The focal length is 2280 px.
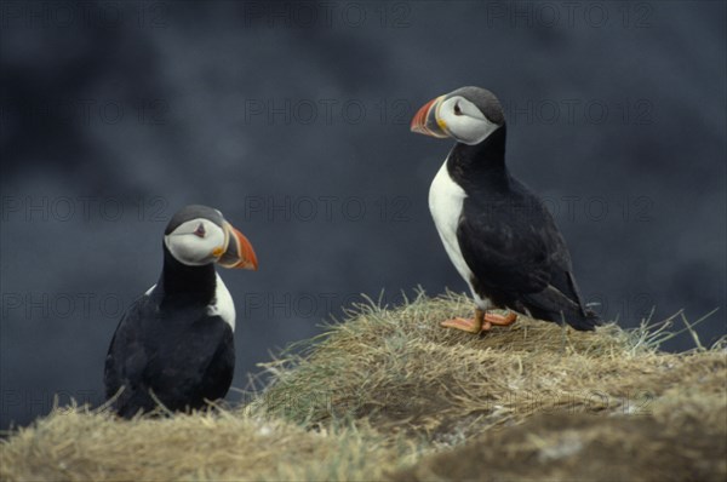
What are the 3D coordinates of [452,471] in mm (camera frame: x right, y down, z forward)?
(347, 900, 8883)

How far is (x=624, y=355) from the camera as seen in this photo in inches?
710

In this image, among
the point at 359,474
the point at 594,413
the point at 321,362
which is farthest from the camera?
the point at 321,362

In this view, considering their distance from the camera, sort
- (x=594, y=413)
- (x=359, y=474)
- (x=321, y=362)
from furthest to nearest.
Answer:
(x=321, y=362) → (x=594, y=413) → (x=359, y=474)

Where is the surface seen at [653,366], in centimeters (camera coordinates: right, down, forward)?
(203, 88, 1591)

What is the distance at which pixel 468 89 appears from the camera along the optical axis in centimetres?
1858

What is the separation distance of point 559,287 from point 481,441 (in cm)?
941

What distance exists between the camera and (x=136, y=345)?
15.5m

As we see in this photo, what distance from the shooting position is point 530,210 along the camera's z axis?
18828 mm

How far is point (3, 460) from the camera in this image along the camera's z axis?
36.0ft

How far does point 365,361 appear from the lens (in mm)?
16453

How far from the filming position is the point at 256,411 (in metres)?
16.5

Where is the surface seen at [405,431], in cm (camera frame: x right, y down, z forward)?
(26, 118, 1406)

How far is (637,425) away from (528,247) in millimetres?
9582

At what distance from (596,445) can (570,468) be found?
188mm

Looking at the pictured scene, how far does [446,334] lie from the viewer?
19578 millimetres

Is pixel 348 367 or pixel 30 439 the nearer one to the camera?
pixel 30 439

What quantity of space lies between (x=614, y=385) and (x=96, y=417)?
12.9ft

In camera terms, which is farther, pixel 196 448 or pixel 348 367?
pixel 348 367

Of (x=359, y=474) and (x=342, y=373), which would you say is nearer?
(x=359, y=474)

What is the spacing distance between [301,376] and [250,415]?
3.57 feet

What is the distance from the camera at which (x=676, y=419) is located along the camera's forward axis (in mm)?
9312

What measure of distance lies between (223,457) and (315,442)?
643 mm
